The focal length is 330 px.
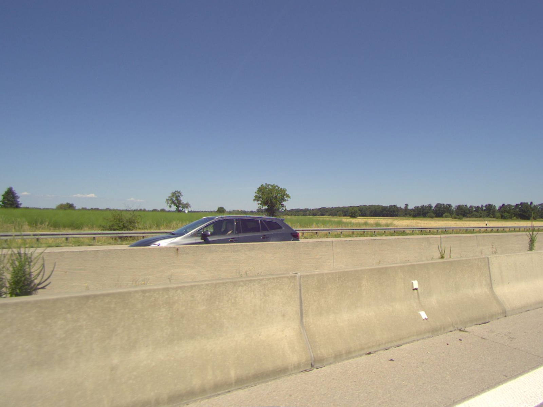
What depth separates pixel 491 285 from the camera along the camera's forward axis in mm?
5104

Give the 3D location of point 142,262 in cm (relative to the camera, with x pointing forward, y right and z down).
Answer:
(469, -180, 79)

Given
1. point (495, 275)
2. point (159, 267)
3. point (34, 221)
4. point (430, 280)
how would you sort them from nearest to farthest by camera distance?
point (430, 280), point (159, 267), point (495, 275), point (34, 221)

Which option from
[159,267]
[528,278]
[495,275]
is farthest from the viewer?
[528,278]

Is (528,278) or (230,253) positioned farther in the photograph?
(528,278)

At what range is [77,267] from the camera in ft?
14.1

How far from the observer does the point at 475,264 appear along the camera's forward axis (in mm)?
5000

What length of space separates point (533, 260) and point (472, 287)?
6.72ft

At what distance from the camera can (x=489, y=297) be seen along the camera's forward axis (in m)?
4.92

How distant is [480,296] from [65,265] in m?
5.72

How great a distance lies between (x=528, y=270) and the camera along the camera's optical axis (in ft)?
18.9

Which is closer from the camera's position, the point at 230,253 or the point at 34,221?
the point at 230,253

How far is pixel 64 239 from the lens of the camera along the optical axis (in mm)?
21458

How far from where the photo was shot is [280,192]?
71.3 metres

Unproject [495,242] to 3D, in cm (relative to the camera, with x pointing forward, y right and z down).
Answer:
(947, 638, 107)

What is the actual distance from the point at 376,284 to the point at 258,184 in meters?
69.1

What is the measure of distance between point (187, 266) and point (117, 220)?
2183 centimetres

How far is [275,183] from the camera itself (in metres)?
72.5

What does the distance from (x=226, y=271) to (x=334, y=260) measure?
2.22m

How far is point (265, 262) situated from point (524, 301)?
163 inches

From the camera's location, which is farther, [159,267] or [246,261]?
[246,261]

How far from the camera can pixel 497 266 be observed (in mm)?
5285

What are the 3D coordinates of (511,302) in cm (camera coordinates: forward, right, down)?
(509, 368, 146)
